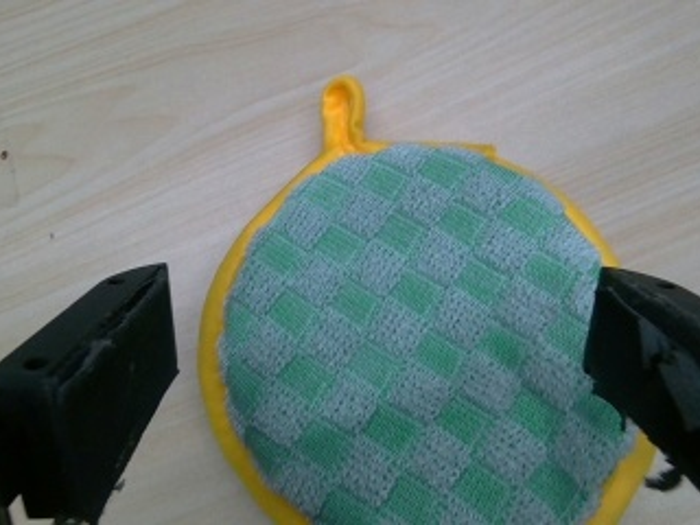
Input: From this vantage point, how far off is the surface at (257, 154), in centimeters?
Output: 17.1 centimeters
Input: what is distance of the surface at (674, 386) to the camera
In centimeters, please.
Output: 7.5 centimeters
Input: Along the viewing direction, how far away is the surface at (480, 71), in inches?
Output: 6.9 inches
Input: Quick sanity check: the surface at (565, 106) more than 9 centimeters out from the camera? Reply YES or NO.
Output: YES
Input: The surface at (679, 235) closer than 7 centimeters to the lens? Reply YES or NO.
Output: NO
